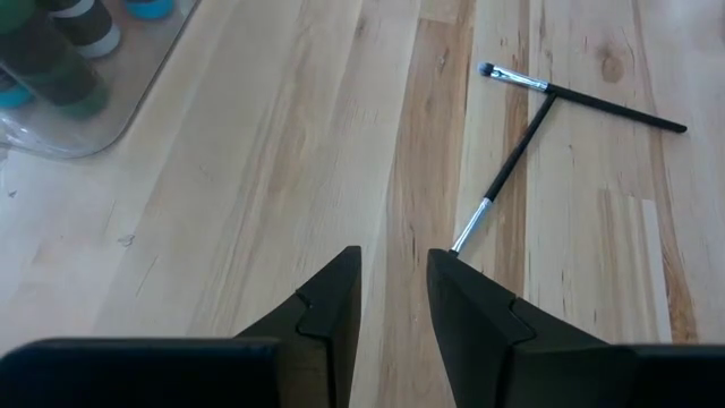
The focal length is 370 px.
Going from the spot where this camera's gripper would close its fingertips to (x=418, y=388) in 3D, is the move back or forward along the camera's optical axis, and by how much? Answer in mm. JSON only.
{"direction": "forward", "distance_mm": 77}

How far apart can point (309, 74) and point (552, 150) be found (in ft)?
0.57

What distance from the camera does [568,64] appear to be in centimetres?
27.6

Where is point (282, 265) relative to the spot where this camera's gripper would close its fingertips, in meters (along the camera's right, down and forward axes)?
(-0.056, 0.013, 0.093)

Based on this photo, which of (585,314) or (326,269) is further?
(585,314)

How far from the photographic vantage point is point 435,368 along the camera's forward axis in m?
0.19

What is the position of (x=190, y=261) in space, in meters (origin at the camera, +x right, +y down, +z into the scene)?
(-0.095, 0.029, 0.199)

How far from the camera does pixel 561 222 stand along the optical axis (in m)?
0.23

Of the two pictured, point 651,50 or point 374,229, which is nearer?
point 374,229

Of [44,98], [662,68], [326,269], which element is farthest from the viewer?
[662,68]

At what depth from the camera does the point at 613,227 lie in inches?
9.04

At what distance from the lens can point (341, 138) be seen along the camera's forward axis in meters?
0.23

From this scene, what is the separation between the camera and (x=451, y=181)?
9.10 inches

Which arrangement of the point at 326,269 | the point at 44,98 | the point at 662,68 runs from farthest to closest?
the point at 662,68 > the point at 44,98 > the point at 326,269

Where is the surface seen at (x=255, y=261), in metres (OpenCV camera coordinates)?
(-0.060, 0.030, 0.202)

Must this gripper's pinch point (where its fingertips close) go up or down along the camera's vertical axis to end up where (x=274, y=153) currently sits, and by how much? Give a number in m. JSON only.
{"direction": "up", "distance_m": 0.052}

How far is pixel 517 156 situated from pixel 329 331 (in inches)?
8.42

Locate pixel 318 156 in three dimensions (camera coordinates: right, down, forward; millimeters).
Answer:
(-29, -31, 229)

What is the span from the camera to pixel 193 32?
0.837 ft

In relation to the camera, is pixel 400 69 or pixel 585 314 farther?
pixel 400 69

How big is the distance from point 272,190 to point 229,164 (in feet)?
0.10

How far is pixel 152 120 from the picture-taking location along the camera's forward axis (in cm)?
22.8

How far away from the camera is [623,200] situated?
9.35 inches

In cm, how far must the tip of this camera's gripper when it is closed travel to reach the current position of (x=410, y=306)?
9.9

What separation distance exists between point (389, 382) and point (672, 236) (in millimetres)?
202

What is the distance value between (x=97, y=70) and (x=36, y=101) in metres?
0.04
